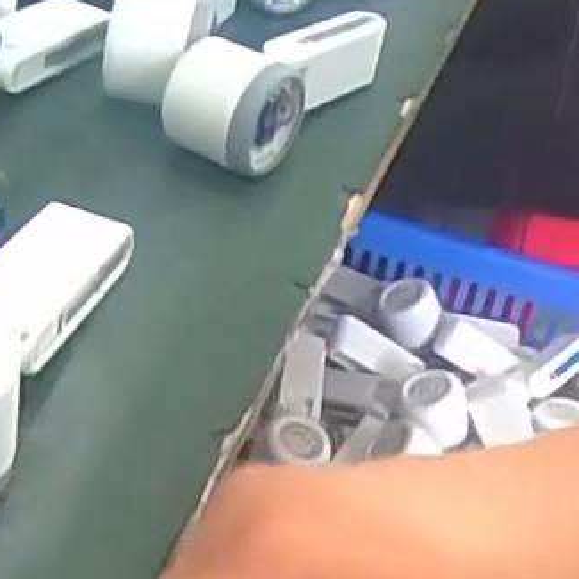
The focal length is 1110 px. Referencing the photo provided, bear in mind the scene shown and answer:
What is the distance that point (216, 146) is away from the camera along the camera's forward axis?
55.2 centimetres

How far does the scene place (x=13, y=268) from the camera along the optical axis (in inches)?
16.76

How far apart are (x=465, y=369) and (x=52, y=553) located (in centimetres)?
72.5

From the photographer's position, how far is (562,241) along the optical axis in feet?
3.834

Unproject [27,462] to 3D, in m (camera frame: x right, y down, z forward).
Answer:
(-0.094, 0.062, 0.398)

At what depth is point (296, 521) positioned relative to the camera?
0.840 feet

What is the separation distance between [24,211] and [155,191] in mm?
65

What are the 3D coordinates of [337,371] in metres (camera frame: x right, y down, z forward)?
(0.042, 0.073, 1.023)

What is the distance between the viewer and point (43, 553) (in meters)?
0.372

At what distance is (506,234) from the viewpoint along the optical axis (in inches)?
46.75

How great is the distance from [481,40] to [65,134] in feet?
2.526

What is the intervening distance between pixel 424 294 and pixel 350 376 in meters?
0.112

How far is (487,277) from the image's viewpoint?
44.90 inches

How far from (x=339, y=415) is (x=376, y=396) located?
0.048 metres

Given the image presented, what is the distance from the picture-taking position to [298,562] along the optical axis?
25.0cm

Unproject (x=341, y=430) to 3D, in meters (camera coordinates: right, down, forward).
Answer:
(0.044, 0.122, 0.992)

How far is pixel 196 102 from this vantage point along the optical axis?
21.40 inches

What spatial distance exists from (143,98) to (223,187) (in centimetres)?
7.6
